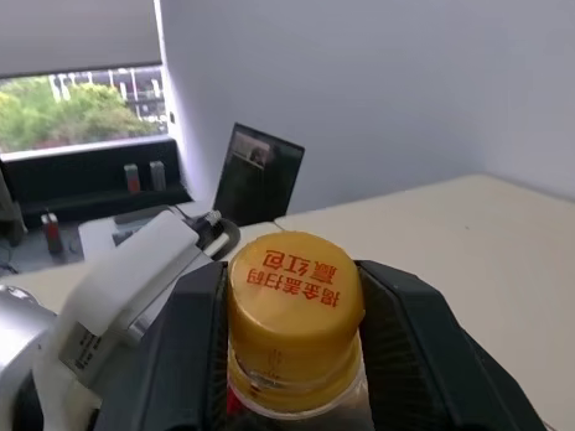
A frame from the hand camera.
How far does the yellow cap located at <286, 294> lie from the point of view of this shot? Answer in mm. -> approximately 88 mm
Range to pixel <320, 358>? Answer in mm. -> approximately 89 mm
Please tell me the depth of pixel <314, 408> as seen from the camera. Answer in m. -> approximately 0.097 m
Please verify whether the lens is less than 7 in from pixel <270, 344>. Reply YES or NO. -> YES
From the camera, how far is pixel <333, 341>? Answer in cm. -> approximately 8.7 cm
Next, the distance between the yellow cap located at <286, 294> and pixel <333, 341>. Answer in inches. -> approximately 0.5 in
